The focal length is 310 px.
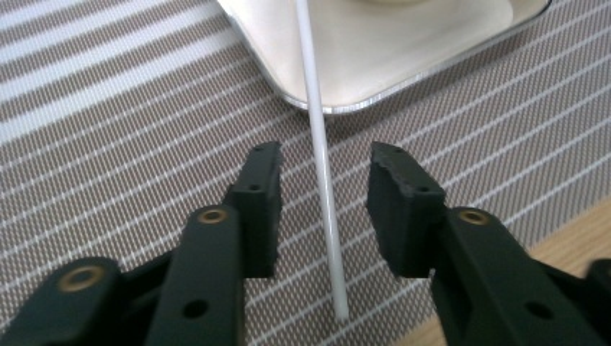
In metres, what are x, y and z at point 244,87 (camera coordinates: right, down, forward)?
(-0.029, -0.041, 0.150)

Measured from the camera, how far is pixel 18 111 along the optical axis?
0.146 meters

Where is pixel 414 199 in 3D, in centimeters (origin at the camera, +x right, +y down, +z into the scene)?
(2.6, 0.6, 7.5)

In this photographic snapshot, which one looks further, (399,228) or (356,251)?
(356,251)

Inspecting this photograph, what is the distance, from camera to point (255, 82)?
0.151 metres

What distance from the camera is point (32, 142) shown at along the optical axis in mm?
140

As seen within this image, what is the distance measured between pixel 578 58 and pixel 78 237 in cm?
24.7

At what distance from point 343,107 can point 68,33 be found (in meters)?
0.154

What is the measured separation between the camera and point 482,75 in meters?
0.153

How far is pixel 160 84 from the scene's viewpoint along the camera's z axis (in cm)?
15.1

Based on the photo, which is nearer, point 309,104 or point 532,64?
point 309,104

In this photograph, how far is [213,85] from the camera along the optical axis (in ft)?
0.494

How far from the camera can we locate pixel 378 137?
14.1 cm

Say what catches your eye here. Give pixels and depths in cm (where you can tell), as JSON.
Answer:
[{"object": "thin white stick", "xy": [322, 179]}, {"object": "striped placemat", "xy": [108, 123], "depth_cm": 14.3}, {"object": "cream square plate", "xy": [375, 71], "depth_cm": 15.1}]

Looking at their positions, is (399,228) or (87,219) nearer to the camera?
(399,228)

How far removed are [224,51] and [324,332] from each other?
136 mm

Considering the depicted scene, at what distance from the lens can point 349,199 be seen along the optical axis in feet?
0.429

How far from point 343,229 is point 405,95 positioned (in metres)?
0.071
